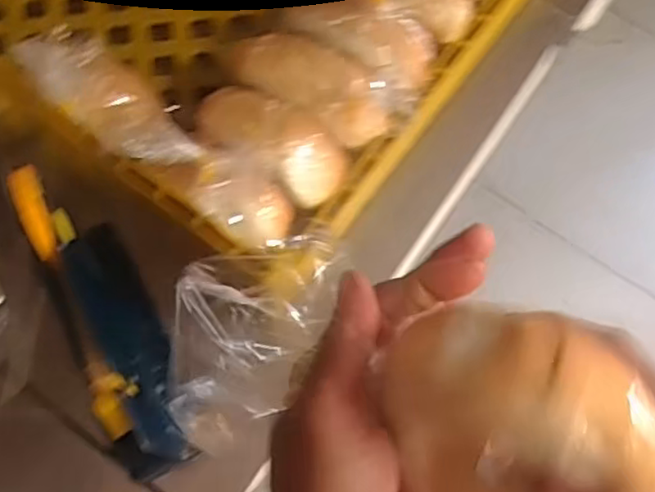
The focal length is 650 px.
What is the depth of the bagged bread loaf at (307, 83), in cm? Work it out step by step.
Endpoints: (243, 40), (389, 129)
Real size ≈ 14.3 cm
Apparent size = √((389 - 243)² + (129 - 40)²) = 171 px
Depth = focal length × real size / apparent size = 650 × 14.3 / 171 = 54.4 cm
